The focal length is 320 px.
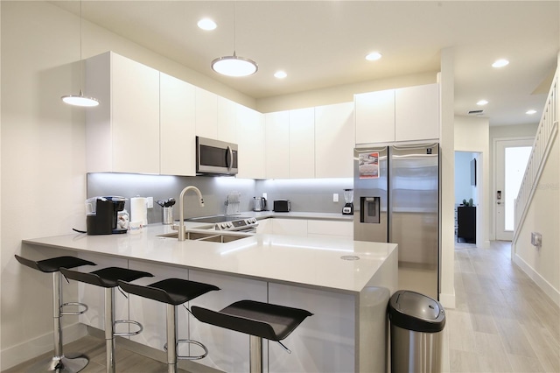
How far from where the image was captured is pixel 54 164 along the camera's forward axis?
2582 mm

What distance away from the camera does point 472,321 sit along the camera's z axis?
3.11 m

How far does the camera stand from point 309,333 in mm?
1657

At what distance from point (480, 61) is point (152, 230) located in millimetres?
4168

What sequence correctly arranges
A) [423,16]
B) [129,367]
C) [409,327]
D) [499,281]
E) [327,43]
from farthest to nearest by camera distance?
1. [499,281]
2. [327,43]
3. [423,16]
4. [129,367]
5. [409,327]

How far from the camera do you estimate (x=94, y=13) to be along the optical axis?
2742 mm

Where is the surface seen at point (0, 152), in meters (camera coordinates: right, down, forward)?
(-2.00, -0.24, 2.26)

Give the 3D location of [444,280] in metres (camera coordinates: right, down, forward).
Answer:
(1.81, 1.03, 3.47)

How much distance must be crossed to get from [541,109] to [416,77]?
3709mm

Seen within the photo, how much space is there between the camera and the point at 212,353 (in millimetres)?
2004

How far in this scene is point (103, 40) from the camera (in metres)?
2.97

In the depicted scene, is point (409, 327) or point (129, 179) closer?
point (409, 327)

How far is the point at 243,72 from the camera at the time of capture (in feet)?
6.98

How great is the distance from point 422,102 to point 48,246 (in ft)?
12.6

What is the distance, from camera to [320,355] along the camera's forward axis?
163 centimetres

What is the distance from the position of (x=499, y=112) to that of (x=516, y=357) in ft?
17.8

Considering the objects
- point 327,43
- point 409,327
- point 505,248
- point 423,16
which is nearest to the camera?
point 409,327

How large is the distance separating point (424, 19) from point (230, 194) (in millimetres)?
3105

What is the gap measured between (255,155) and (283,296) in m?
3.08

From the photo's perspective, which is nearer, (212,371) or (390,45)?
(212,371)

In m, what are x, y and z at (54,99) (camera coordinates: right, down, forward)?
(-1.86, -0.72, 2.61)

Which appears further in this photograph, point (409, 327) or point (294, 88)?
point (294, 88)

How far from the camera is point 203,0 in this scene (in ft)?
8.40
